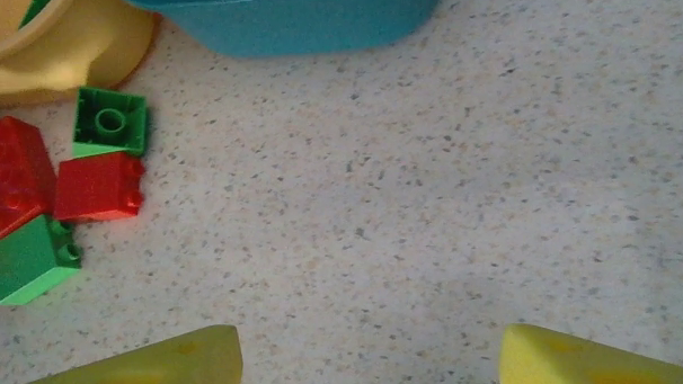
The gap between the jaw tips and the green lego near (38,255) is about two hundred six millimetres.
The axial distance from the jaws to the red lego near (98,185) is one hundred twenty-nine millimetres.
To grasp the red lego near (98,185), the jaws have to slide left.
